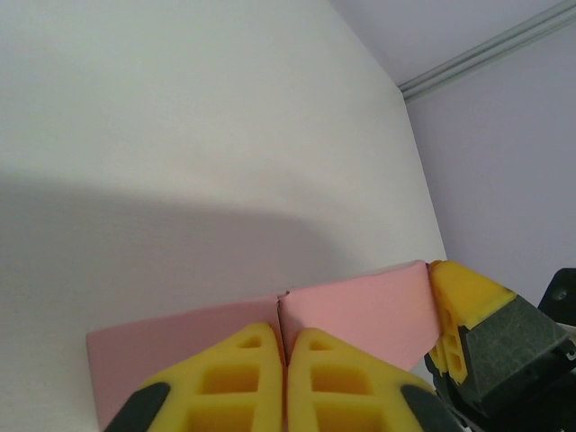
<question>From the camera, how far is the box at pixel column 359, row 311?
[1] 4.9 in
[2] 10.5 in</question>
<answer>1</answer>
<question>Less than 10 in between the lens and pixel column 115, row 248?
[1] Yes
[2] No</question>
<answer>1</answer>
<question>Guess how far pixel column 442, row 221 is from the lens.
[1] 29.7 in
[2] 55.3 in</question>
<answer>1</answer>
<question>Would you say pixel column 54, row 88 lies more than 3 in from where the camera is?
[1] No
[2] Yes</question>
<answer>2</answer>
